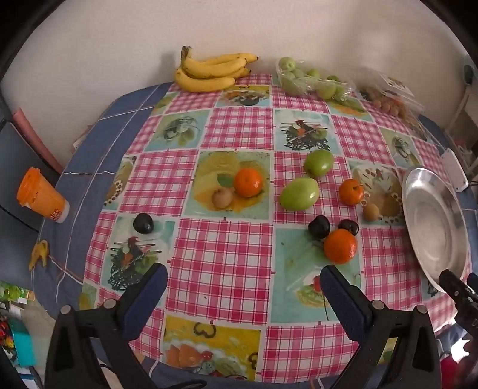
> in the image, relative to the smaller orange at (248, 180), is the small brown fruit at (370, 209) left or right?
right
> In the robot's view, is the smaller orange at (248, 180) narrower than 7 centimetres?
yes
